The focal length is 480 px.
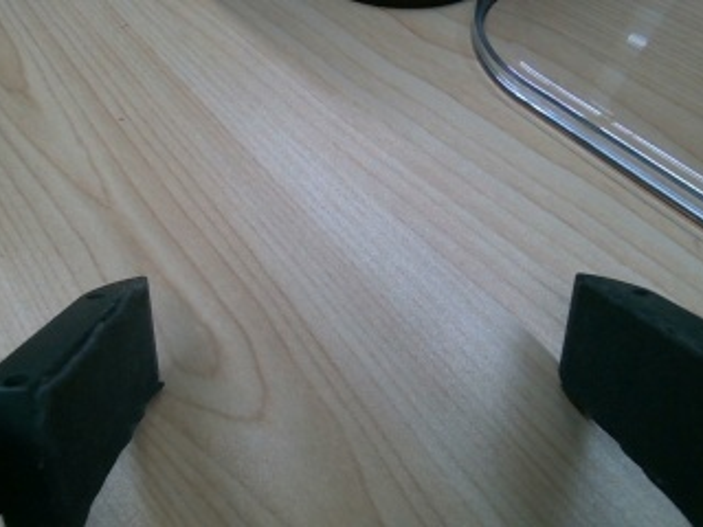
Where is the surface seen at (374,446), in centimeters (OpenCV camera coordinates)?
(0.4, 3.6, 9.4)

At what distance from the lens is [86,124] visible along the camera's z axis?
0.128 metres

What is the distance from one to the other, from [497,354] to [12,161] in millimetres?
132

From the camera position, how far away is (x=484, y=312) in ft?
0.356

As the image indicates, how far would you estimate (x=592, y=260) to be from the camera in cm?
11.6

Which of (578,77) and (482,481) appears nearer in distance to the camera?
(482,481)

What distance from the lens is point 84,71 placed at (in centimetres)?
13.8

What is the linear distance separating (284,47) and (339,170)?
0.169 feet

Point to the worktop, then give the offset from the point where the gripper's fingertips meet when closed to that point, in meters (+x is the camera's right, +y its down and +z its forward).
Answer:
(291,165), offset (-0.016, -0.032, 0.013)

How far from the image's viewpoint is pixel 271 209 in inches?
4.66

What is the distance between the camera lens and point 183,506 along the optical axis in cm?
8.6

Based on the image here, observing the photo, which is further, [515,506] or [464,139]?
[464,139]

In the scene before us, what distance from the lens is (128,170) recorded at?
0.122 meters

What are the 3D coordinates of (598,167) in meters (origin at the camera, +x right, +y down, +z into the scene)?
(0.065, -0.025, 0.130)

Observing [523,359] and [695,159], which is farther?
[695,159]

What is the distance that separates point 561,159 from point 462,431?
0.256ft

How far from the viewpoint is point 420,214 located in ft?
0.395

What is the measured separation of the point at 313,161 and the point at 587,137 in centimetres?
7.5
